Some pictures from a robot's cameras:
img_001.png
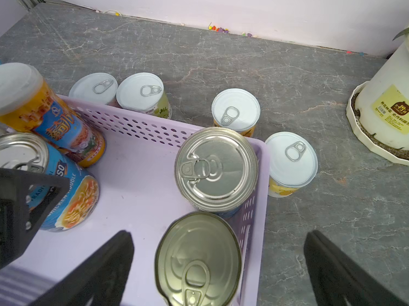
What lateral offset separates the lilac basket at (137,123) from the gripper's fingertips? left by 4.6 in
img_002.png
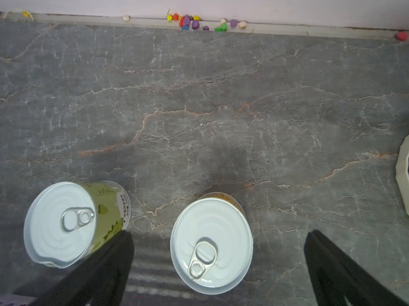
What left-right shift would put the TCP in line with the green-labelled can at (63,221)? left by 5.9 in
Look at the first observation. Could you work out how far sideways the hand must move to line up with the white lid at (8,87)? left by 8.4 in
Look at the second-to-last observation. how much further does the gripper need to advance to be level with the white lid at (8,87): 4.9 in
